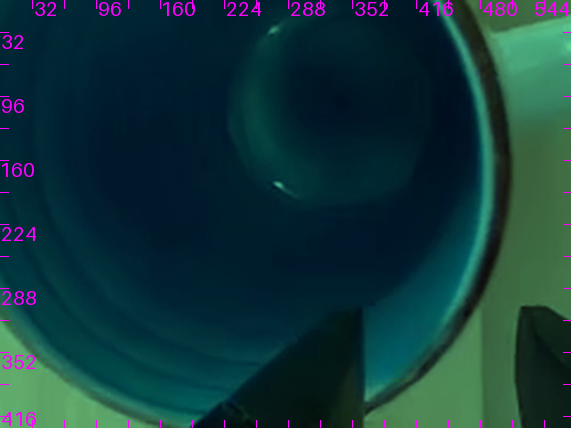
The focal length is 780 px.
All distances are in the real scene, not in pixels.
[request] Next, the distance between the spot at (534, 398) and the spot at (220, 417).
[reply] 0.041 m
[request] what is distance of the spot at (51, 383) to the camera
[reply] 0.253 m
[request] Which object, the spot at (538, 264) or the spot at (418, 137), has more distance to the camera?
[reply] The spot at (538, 264)
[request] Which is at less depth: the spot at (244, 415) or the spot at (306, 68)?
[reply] The spot at (244, 415)
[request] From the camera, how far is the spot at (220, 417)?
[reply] 0.073 m
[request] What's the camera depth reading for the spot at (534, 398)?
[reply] 0.092 m
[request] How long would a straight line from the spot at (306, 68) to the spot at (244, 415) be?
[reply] 0.140 m
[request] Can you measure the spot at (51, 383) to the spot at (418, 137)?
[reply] 0.140 m
